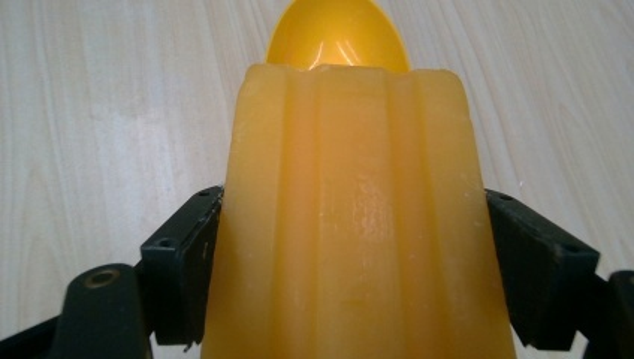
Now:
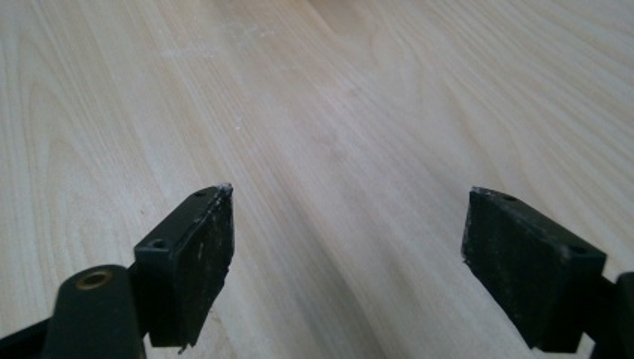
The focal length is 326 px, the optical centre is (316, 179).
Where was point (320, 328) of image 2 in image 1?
out of view
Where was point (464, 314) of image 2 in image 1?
out of view
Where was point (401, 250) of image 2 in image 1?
out of view
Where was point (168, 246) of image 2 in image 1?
on the gripper
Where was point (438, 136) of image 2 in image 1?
out of view
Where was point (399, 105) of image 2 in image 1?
out of view
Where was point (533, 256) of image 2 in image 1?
on the gripper
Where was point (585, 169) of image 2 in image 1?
out of view
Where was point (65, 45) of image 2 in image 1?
[73, 193]
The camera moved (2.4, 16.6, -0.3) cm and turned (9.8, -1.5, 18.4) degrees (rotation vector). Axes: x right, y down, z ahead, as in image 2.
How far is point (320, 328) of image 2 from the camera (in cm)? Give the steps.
In image 1: out of view, so can't triangulate
Estimated depth ~ 12.9 cm
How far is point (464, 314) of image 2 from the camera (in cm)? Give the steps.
In image 1: out of view, so can't triangulate
Estimated depth ~ 13.0 cm
